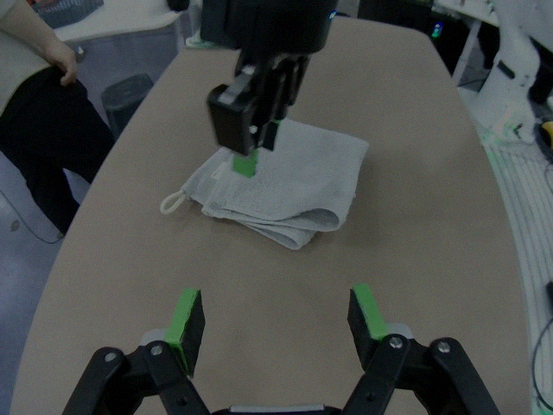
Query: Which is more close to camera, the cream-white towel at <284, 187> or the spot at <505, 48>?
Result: The cream-white towel at <284, 187>.
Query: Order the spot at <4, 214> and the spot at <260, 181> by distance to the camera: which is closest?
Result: The spot at <260, 181>.
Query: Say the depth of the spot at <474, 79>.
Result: 2014 mm.
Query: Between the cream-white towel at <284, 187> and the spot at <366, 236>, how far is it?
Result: 118 mm.
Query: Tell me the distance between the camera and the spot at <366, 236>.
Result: 352 mm.
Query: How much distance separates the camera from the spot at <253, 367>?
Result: 272 mm.
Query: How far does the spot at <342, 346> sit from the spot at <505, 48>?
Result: 749 mm.
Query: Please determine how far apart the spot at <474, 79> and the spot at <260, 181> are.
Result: 2531 mm.
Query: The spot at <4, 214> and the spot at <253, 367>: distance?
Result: 2036 mm.
